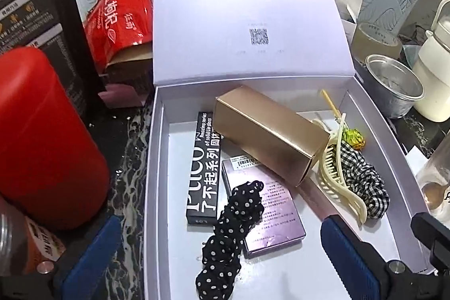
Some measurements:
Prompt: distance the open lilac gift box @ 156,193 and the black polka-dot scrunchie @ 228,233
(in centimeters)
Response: 6.3 centimeters

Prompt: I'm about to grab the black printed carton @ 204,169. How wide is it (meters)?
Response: 0.024 meters

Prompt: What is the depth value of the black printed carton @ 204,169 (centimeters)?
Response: 21.3 centimeters

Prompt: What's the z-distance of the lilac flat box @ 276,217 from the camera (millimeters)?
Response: 187 millimeters

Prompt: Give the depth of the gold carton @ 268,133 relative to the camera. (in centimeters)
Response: 19.2 centimeters

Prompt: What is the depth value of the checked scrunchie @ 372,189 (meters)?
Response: 0.182 meters

